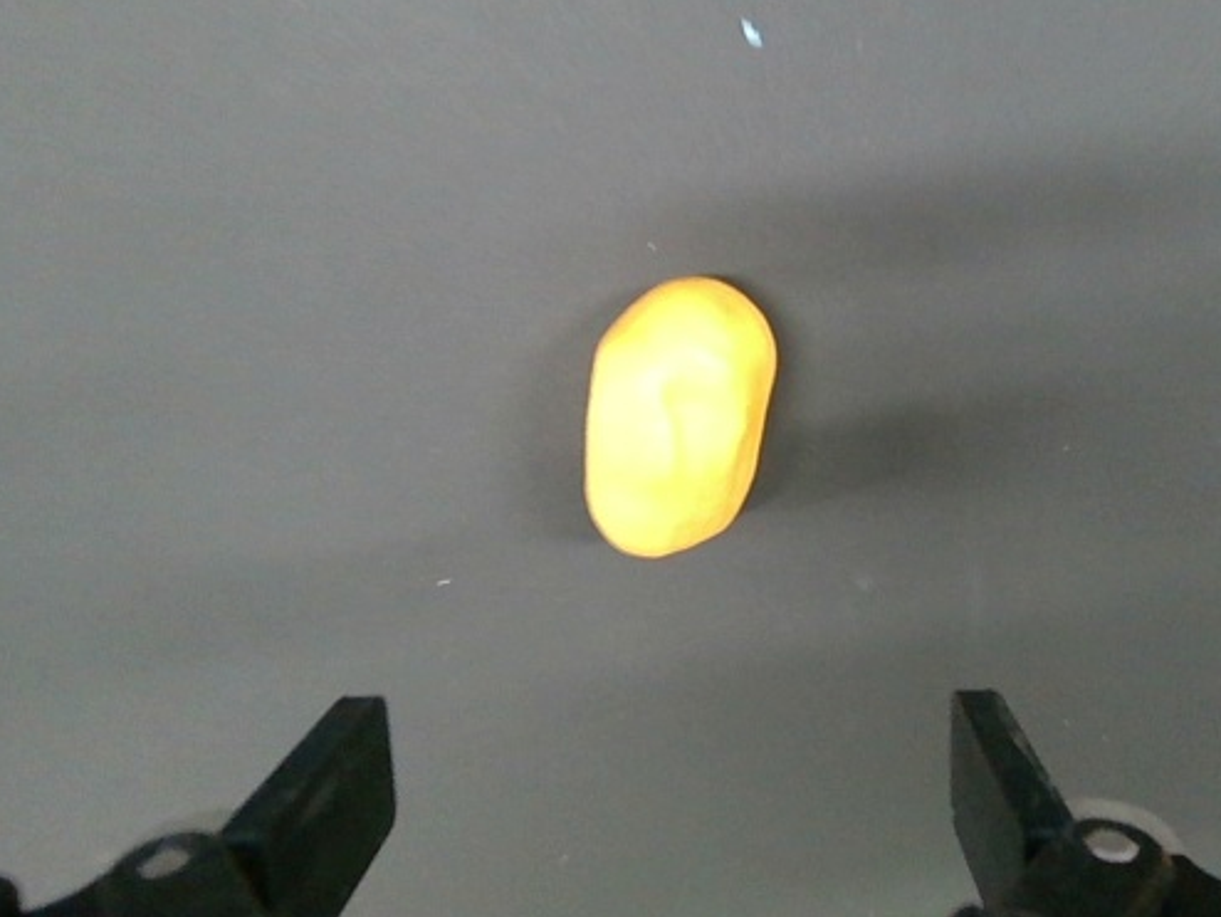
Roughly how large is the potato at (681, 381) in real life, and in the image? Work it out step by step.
Physical span ~ 9.1 cm
Edge pixels: (653, 557), (699, 276)
Span in the image = sqrt((699 - 653)**2 + (557 - 276)**2) = 285 px
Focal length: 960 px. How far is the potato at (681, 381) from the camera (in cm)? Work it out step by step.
Depth = focal length * physical span / span in the image = 960 * 9.1 / 285 = 30.7 cm
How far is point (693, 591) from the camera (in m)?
0.37
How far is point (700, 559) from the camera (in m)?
0.36
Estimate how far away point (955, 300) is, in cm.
32.8
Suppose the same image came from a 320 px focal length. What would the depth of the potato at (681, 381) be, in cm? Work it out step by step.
Depth = focal length * physical span / span in the image = 320 * 9.1 / 285 = 10.2 cm
